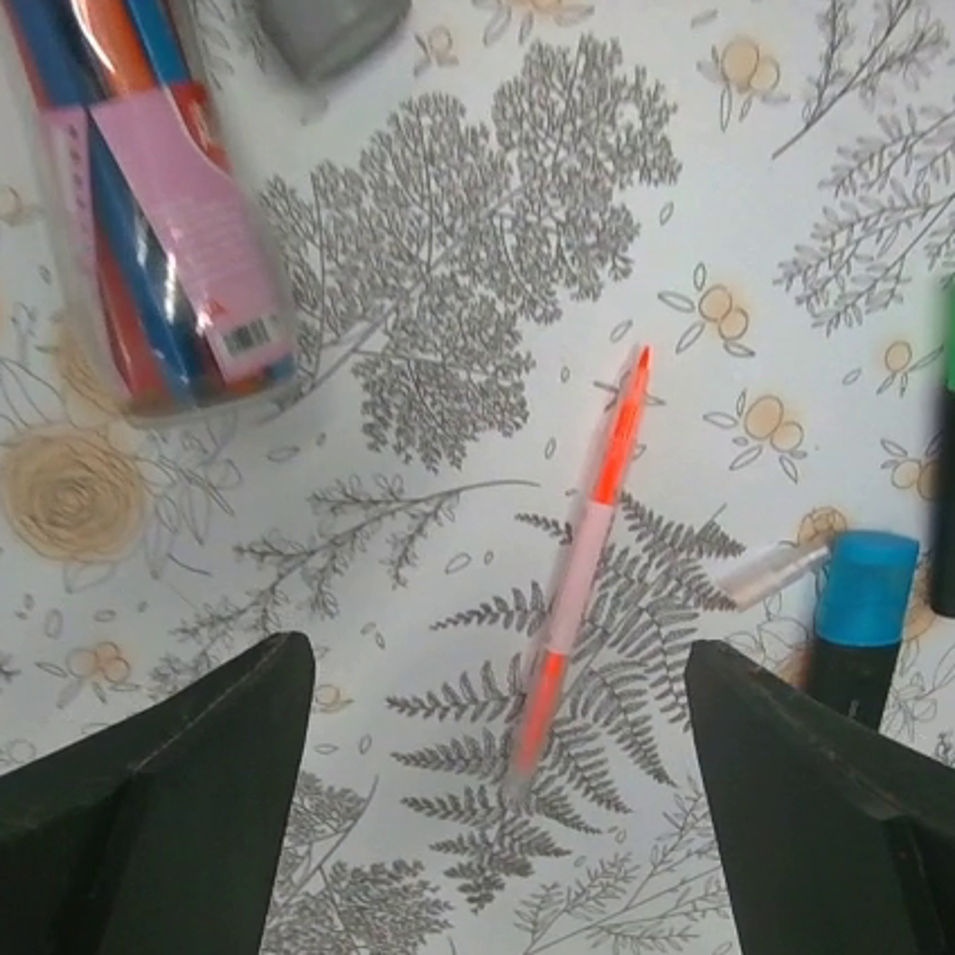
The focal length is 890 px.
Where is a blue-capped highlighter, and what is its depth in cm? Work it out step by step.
Pixel: (870, 573)
Opposite edges: (815, 617), (901, 635)
Apparent size = √((901 - 815)² + (635 - 617)²) = 88 px
True size ≈ 2.7 cm
Depth = focal length · true size / apparent size = 890 · 2.7 / 88 = 27.3 cm
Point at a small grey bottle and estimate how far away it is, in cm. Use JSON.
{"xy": [320, 34], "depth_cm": 19.0}
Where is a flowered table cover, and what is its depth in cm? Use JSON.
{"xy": [744, 185], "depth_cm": 23.7}
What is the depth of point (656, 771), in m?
0.30
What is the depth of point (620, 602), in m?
0.27
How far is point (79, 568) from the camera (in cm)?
25.2
